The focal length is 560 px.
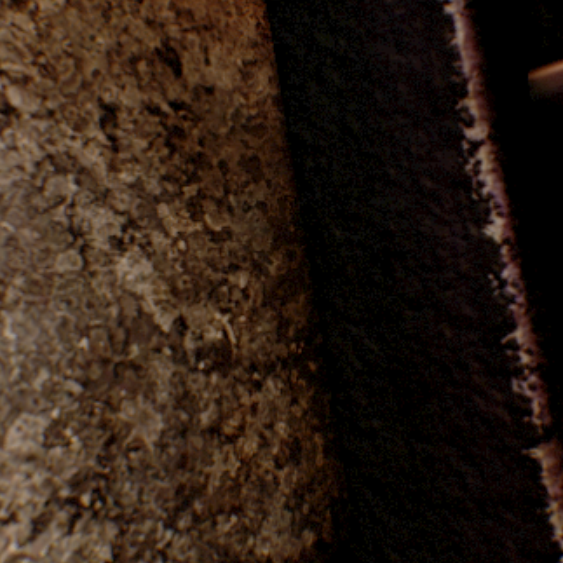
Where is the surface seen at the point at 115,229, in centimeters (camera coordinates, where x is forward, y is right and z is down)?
(61, -17, -6)

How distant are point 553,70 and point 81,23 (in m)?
0.70

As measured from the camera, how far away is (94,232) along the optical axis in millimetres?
591

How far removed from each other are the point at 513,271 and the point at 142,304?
0.44 metres

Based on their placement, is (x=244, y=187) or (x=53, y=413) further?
(x=244, y=187)

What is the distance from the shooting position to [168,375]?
64 centimetres

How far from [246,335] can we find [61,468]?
0.88ft

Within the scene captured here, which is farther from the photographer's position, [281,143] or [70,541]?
[281,143]

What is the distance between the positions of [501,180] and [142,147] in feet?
1.45

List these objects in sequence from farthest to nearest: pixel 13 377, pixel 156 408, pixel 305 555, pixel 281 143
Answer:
pixel 281 143, pixel 305 555, pixel 156 408, pixel 13 377

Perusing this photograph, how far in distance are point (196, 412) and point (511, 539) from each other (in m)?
0.43

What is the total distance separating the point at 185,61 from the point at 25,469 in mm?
498

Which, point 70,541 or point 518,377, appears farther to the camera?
point 518,377

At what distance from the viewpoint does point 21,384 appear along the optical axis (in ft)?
1.71

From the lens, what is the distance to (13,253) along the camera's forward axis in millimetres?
527

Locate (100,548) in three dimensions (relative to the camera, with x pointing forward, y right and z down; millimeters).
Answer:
(558, -164, 242)

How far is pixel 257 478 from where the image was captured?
0.72 meters

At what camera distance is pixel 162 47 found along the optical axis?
2.27ft

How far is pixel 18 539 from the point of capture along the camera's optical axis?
1.66 ft

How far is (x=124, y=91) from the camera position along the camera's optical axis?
0.64 meters

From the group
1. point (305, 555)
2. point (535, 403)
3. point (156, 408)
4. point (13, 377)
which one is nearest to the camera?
point (13, 377)

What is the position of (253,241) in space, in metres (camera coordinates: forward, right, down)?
(0.77, -0.04, -0.06)

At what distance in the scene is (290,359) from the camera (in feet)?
2.62
